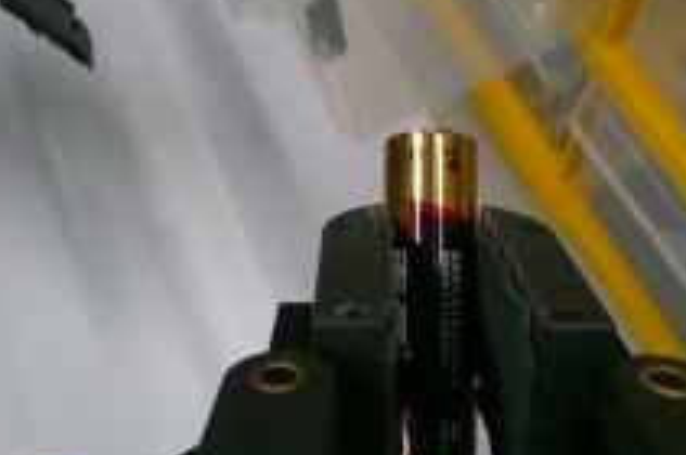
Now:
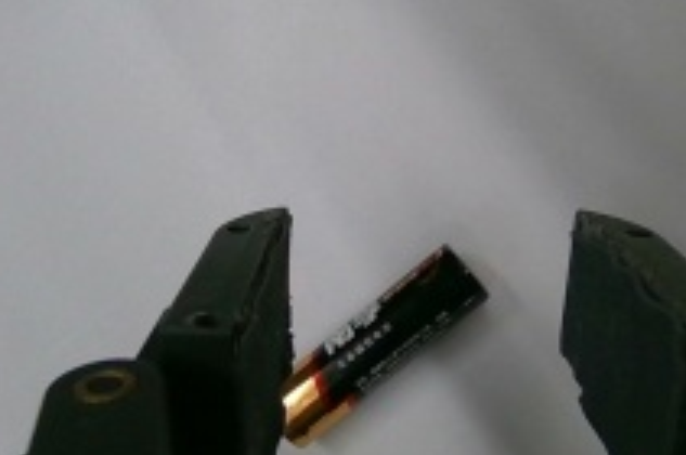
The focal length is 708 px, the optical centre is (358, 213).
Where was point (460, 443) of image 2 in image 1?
out of view
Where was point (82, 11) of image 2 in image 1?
[159, 375]
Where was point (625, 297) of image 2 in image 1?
on the gripper
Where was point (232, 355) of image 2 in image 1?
on the gripper
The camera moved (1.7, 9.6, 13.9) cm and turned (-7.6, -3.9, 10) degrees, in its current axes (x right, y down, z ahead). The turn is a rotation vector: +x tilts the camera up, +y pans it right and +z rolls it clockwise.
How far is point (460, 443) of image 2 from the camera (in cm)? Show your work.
In image 1: out of view, so can't triangulate
Estimated depth ≈ 14.0 cm
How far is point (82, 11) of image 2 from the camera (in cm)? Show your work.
In image 1: (159, 375)
Lens distortion: small
Corrected for the turn = (159, 375) rotated by (7.6, 3.9, -10) degrees = (236, 304)
Disparity in y = 304 - 11 = 293 px
Pixels from centre = 304 - 213 = 91 px
Depth = (focal length · move down - pixels from centre · move ahead) / disparity = (708 · 9.6 - 91 · 13.9) / 293 = (6796.8 - 1264.9) / 293 = 5531.9 / 293 = 18.9 cm
